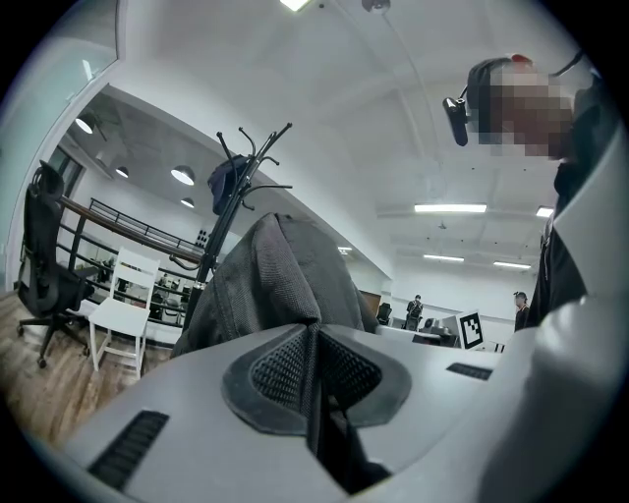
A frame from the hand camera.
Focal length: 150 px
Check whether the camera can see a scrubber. No
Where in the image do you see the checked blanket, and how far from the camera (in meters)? Checked blanket not visible
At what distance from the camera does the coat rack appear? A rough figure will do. Approx. 0.5 meters
